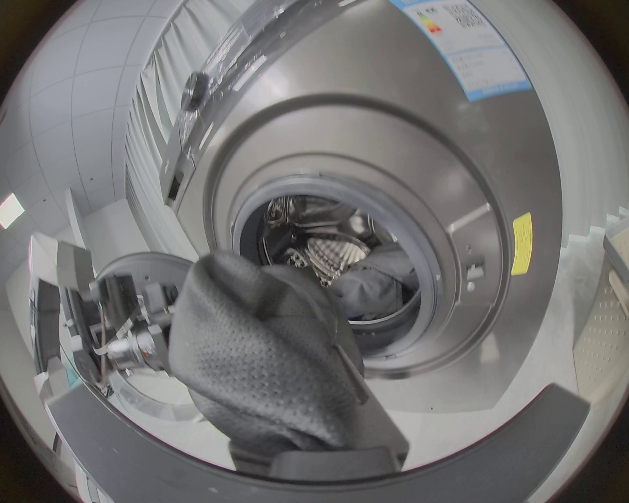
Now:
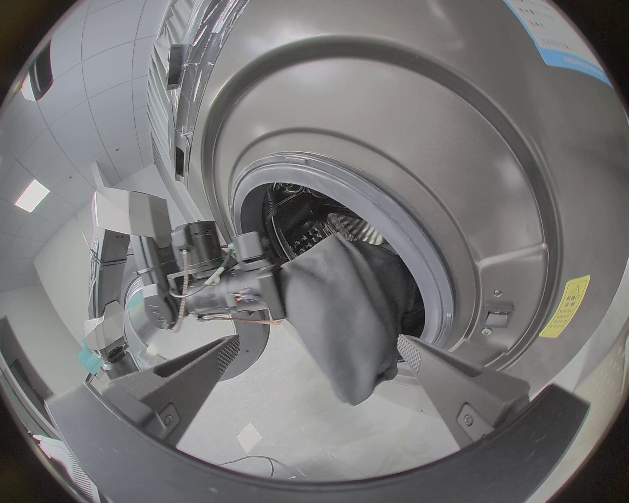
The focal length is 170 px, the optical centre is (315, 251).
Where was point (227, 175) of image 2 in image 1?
[229, 197]
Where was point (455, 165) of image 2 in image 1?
[419, 166]
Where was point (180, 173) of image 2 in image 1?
[172, 197]
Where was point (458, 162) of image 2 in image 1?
[420, 164]
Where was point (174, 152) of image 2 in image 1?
[171, 176]
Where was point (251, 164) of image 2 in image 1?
[263, 180]
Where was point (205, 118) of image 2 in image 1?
[220, 140]
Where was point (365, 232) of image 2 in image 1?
[345, 252]
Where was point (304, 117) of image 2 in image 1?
[317, 143]
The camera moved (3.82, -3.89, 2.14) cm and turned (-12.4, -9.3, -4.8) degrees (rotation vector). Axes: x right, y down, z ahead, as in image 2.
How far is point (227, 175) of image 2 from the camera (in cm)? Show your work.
Same point in image 1: (229, 197)
Lens distortion: too large to triangulate
Estimated depth: about 19.3 cm
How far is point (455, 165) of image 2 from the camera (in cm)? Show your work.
Same point in image 1: (419, 166)
Lens distortion: too large to triangulate
Estimated depth: about 5.7 cm
